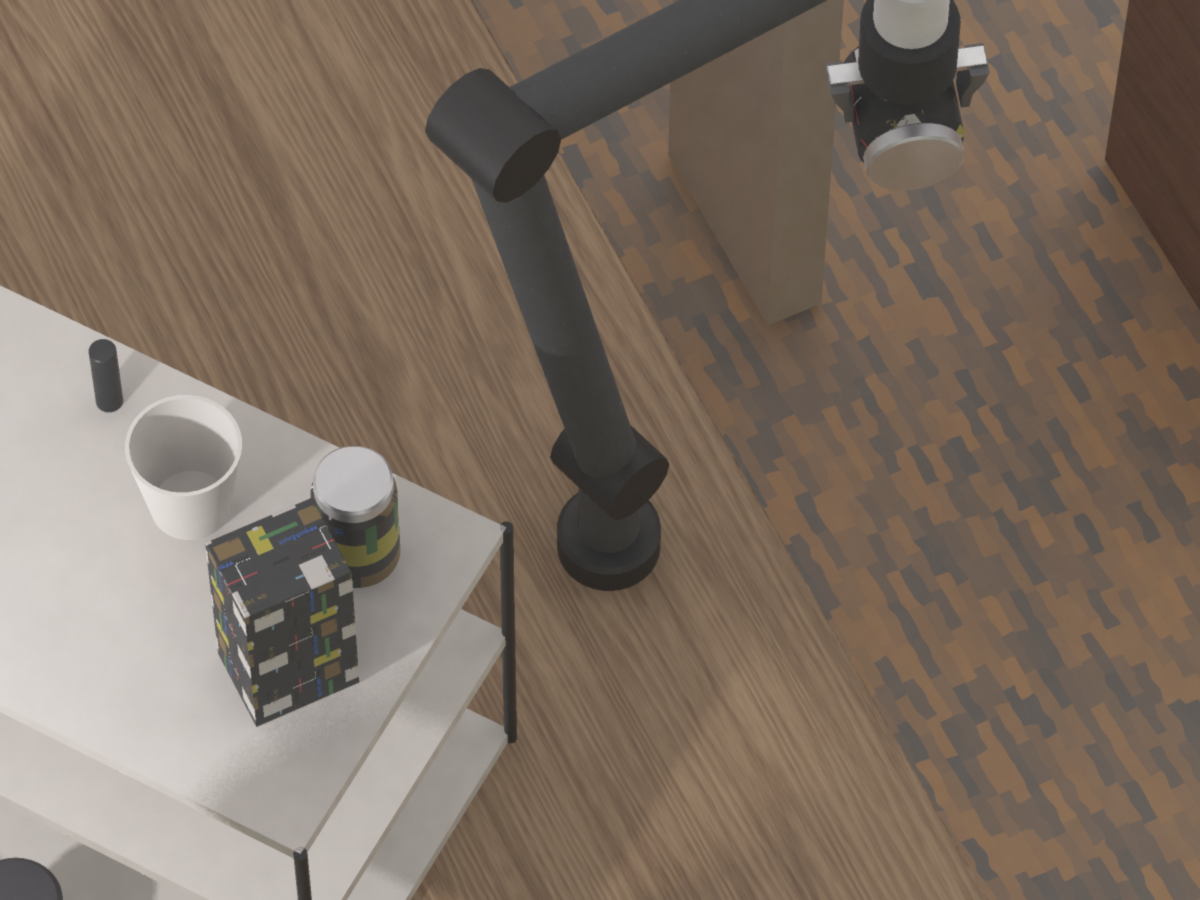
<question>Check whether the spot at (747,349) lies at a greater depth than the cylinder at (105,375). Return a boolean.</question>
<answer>True</answer>
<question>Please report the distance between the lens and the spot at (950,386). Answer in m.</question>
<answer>5.53</answer>
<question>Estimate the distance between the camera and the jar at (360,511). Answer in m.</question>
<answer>3.95</answer>
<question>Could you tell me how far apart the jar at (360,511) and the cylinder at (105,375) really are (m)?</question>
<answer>0.25</answer>
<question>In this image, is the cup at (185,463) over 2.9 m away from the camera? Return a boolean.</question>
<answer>True</answer>
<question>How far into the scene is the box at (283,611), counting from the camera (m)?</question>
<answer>3.86</answer>
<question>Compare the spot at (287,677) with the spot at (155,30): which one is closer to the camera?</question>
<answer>spot at (287,677)</answer>
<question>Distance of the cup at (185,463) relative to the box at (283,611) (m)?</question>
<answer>0.25</answer>
